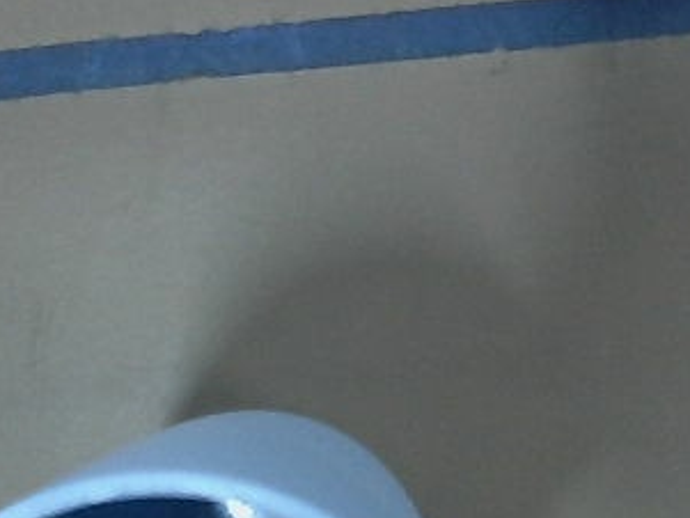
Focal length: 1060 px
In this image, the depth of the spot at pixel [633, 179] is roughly 0.216 m.
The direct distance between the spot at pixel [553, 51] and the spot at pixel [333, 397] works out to 0.085 m.
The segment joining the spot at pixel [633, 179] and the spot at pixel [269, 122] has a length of 0.076 m.
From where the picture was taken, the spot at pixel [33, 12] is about 0.224 m away.
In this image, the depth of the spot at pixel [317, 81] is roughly 0.220 m.
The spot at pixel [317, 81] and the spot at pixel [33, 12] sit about 0.061 m from each other.
